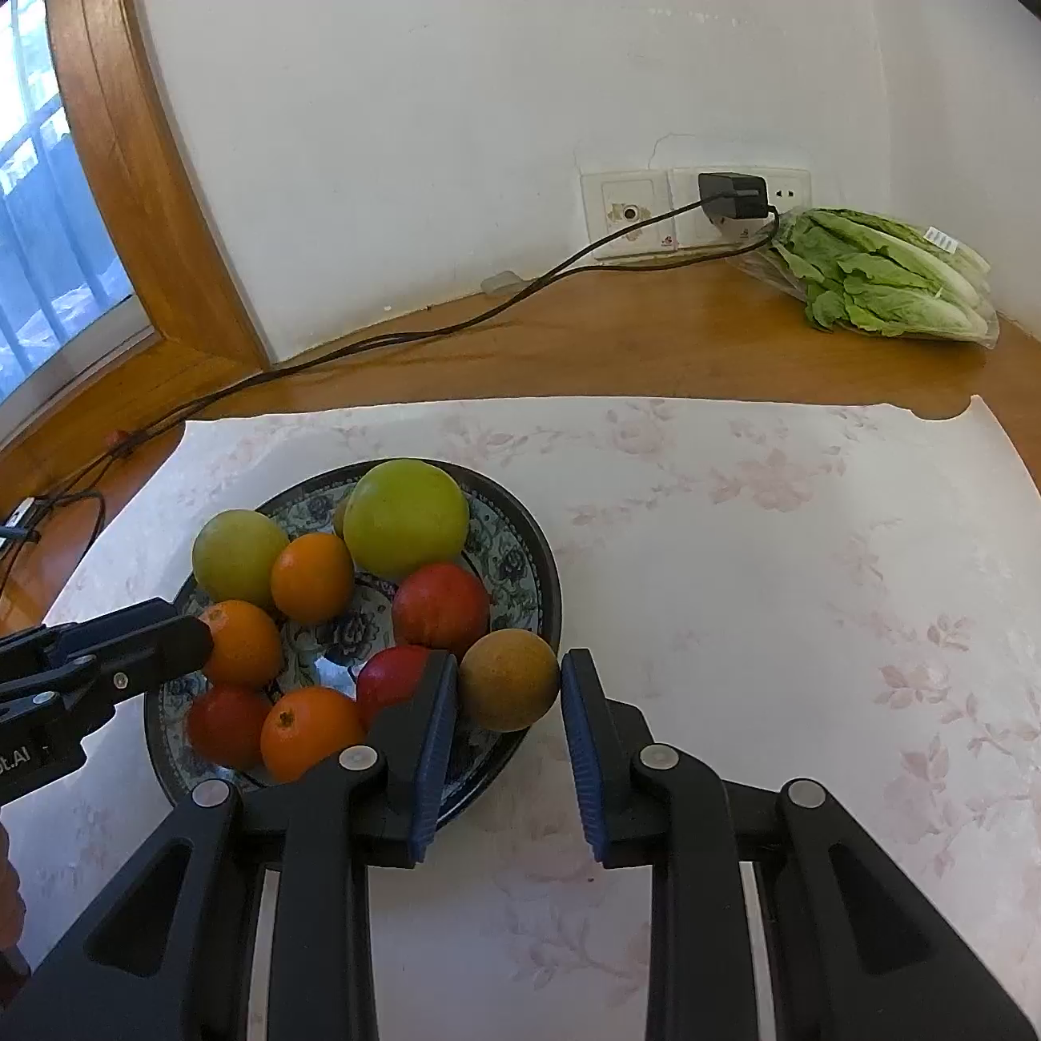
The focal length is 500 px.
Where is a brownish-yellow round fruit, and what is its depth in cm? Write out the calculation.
Pixel: (508, 677)
Edges: (508, 629), (508, 731)
Apparent size = 731 − 629 = 102 px
Real size ≈ 2.5 cm
Distance from the camera = focal length × real size / apparent size = 500 × 2.5 / 102 = 12.3 cm
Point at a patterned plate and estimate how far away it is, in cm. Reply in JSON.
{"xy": [508, 551], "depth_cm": 17.8}
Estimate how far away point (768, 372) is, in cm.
25.6
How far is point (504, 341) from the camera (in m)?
0.342
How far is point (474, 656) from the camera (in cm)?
11.9
